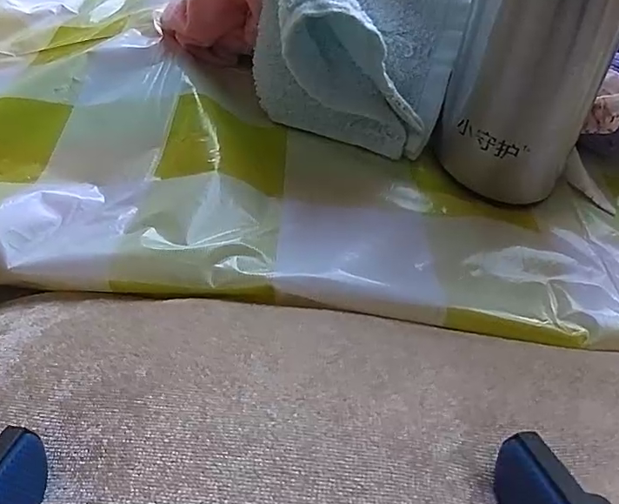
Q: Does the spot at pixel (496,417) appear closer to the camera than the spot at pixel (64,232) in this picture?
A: yep
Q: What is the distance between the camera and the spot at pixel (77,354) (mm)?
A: 137 mm
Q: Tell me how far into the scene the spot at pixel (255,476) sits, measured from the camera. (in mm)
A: 109 mm
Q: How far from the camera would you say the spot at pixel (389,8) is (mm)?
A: 232 mm
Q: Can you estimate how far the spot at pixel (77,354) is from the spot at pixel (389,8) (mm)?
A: 201 mm
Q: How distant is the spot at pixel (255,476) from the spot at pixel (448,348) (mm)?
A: 74 mm
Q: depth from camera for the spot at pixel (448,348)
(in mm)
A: 157 mm
